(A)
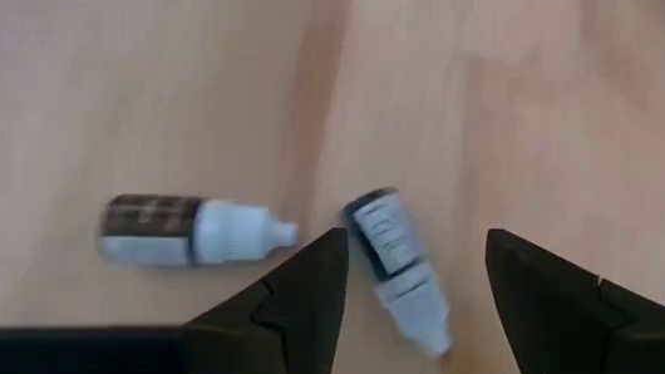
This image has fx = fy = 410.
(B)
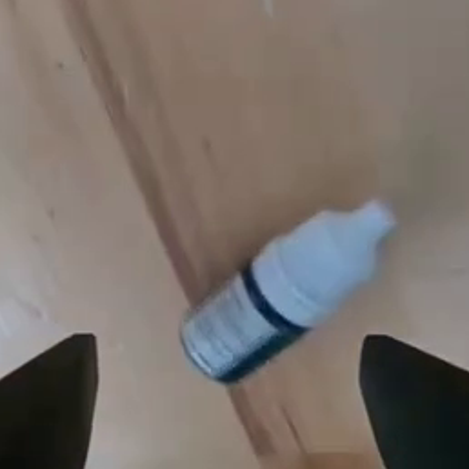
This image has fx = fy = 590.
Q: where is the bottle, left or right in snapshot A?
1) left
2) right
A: 1)
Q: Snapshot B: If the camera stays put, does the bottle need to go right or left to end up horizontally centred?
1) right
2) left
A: 2)
